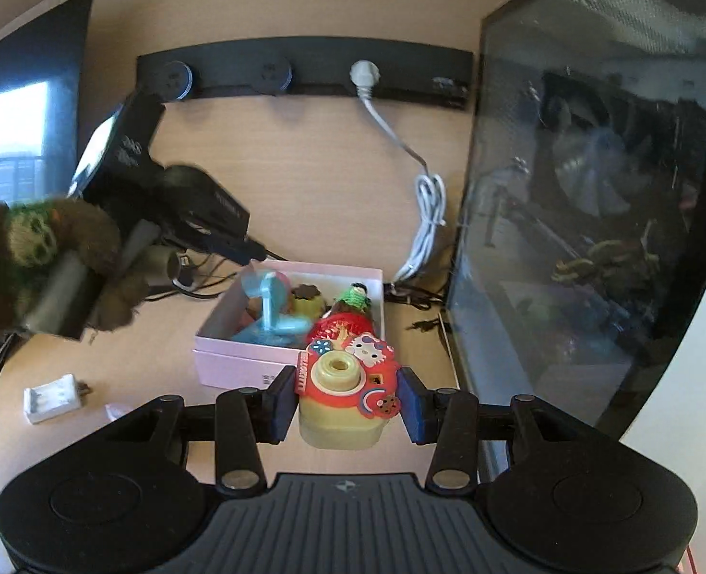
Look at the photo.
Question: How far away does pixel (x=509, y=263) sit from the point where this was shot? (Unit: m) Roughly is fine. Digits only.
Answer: 0.30

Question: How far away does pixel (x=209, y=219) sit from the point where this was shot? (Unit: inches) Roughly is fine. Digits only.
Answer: 10

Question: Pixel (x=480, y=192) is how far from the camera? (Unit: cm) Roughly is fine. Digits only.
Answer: 38

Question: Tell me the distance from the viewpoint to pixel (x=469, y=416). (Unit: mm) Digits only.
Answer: 80

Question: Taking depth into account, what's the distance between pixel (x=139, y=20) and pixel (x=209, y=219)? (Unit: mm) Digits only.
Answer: 452

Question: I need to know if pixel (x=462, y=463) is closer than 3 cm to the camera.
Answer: no

